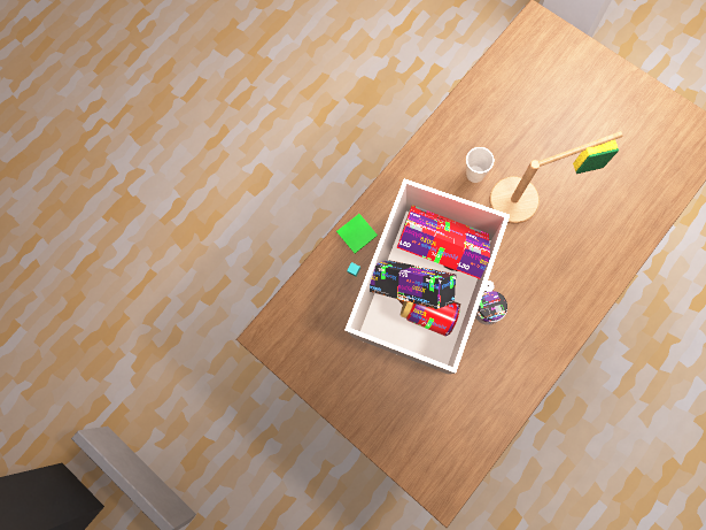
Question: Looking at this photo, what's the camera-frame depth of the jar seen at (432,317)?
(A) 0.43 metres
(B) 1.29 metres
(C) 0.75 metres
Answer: (B)

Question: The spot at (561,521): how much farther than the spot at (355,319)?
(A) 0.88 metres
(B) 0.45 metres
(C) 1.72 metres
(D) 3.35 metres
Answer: (A)

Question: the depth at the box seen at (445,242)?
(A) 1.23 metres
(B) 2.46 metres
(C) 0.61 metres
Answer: (A)

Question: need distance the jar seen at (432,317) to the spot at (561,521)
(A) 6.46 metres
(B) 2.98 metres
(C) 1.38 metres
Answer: (C)

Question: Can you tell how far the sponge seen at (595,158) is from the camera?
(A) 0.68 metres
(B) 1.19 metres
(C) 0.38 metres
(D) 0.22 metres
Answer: (B)

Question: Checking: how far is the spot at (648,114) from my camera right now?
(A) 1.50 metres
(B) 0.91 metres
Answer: (A)

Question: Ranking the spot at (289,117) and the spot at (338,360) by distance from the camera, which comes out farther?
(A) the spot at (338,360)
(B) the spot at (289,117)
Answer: (B)

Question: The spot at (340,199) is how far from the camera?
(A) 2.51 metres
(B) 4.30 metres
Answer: (A)

